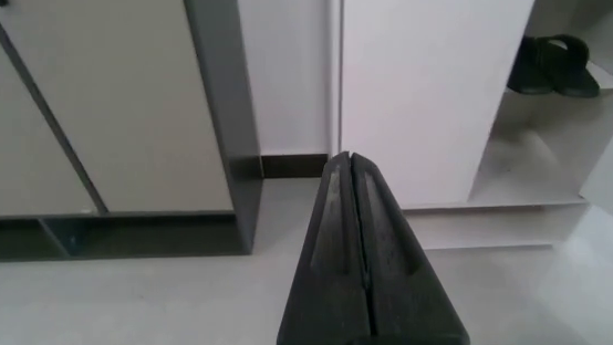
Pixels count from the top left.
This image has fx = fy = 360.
Input: From where the camera sits, does the surface at (90, 95) lie nearer than the surface at (40, 292)? (Y/N)
Output: Y
Input: When you look at this picture and think about how far things are from the camera, which would you say is nearer, the surface at (465, 238) or the surface at (583, 344)?
Output: the surface at (583, 344)
Input: depth of the surface at (364, 133)
I need it in metres.
Output: 0.655 metres
Input: What's the depth to the floor located at (189, 299) (metres)?
Output: 0.793 metres
Input: What is the distance between the floor located at (189, 299) and the surface at (143, 213), measured point to point (metres)?
Output: 0.211 metres
Input: Is the separation between the surface at (345, 64) and the camera under 0.8 metres? (Y/N)
Output: Y
Input: Determine the distance from the surface at (345, 64) to the surface at (465, 238). I need it in metres.
Output: 0.549 metres
Input: Depth to the surface at (143, 213), please. I need it in metres.
Output: 0.774 metres
